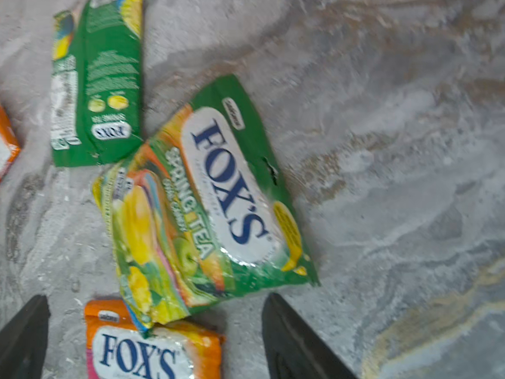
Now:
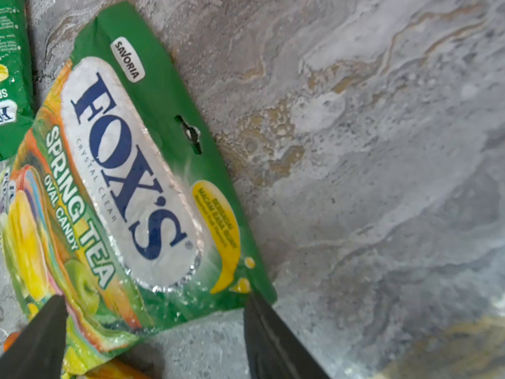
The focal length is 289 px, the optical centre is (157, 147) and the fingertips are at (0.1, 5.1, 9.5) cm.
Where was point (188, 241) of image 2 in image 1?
[269, 236]
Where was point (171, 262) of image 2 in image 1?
[255, 247]
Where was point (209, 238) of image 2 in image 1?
[282, 237]
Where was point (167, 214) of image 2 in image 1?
[256, 217]
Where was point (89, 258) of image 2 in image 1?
[195, 238]
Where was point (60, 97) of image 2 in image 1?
[181, 128]
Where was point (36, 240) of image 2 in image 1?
[149, 222]
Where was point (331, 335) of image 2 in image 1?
[355, 304]
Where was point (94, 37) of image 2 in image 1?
[212, 95]
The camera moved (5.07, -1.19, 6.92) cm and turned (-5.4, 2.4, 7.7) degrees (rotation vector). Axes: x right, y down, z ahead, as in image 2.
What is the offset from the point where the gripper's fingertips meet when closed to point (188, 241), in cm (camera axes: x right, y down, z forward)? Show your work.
Same point in image 1: (269, 236)
Lens distortion: small
Corrected for the turn = (269, 236) rotated by (5.4, -2.4, -7.7) degrees = (262, 192)
Shift in x = 262 - 188 = 74 px
Pixels from centre = 262 - 157 = 105 px
Depth = (focal length * move right - pixels from centre * move ahead) / shift = (289 * 5.07 - 105 * 6.92) / 74 = (1465.23 - 726.6) / 74 = 738.63 / 74 = 10.0 cm
Right of the camera: about 1.1 cm
Down from the camera: about 3.1 cm
Offset = (right, down, depth) - fingertips = (1.1, 3.1, 10.0) - (0.1, 5.1, 9.5) = (1.0, -2.0, 0.5) cm
Would the fingertips close on that exact spot? maybe
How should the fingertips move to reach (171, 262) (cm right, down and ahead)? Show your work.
Same point in image 1: (255, 247)
Lens distortion: small
Corrected for the turn = (255, 247) rotated by (5.4, -2.4, -7.7) degrees = (250, 204)
Shift in x = 250 - 171 = 79 px
Pixels from centre = 250 - 157 = 93 px
Depth = (focal length * move right - pixels from centre * move ahead) / shift = (289 * 5.07 - 93 * 6.92) / 79 = (1465.23 - 643.56) / 79 = 821.67 / 79 = 10.4 cm
Right of the camera: about 0.5 cm
Down from the camera: about 3.9 cm
Offset = (right, down, depth) - fingertips = (0.5, 3.9, 10.4) - (0.1, 5.1, 9.5) = (0.4, -1.2, 0.9) cm
Would the fingertips close on that exact spot? maybe
